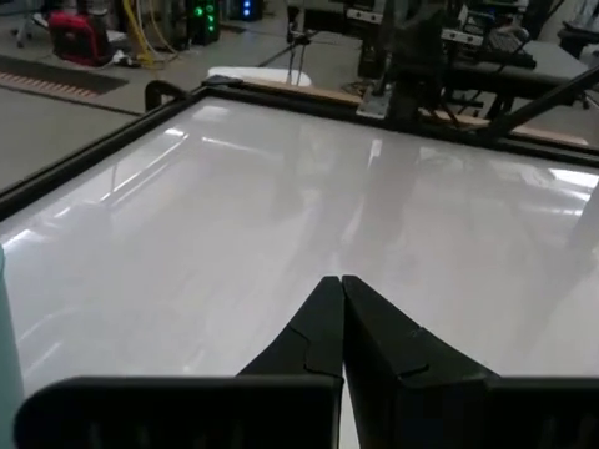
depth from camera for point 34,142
225.5 cm
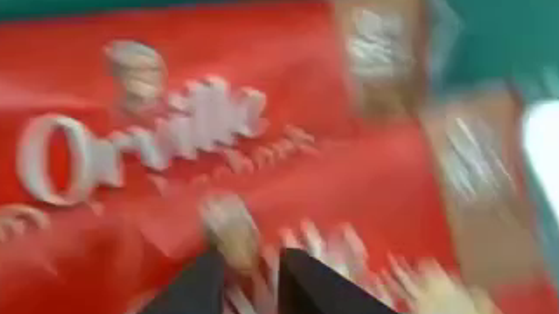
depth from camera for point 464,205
13.2 cm
